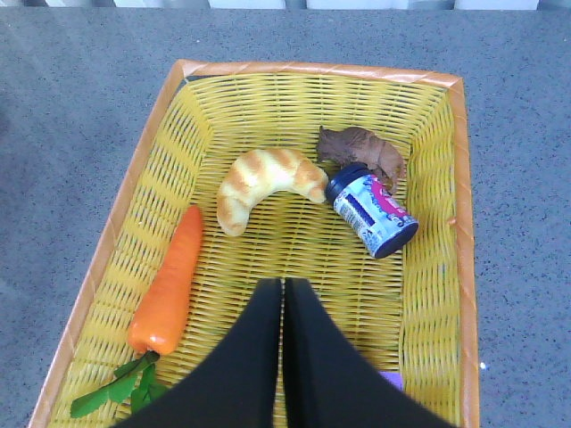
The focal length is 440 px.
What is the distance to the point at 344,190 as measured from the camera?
38.8 cm

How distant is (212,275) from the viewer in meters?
0.407

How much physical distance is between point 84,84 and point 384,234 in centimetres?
41.9

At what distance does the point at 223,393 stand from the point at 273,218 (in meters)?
0.364

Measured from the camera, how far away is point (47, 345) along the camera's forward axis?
40.2cm

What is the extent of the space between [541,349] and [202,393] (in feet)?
1.255

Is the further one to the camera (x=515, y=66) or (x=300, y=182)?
(x=515, y=66)

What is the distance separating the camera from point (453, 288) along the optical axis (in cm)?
33.4

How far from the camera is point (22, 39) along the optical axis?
60.2 cm

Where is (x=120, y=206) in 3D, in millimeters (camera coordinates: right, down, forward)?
(-137, 2, 375)

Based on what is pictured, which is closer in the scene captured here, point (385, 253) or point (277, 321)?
point (277, 321)

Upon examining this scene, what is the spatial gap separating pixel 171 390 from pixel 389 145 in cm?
39.6

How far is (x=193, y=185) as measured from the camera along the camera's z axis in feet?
1.476

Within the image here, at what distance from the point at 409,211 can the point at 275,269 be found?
13.8 centimetres

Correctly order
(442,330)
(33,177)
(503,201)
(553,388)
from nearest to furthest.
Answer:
(442,330) → (553,388) → (503,201) → (33,177)

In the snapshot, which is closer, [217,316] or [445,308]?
[445,308]

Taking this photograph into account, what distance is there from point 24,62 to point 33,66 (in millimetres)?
16

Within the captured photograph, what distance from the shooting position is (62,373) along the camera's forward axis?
1.036ft

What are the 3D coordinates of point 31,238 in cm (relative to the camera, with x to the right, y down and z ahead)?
(-25.8, 3.6, 45.6)

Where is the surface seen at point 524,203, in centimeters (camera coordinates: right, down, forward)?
(23.0, 0.0, 42.2)

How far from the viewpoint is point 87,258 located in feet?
1.440

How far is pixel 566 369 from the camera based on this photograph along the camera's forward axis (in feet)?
1.160

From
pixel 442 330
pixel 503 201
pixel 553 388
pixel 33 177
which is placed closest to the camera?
pixel 442 330
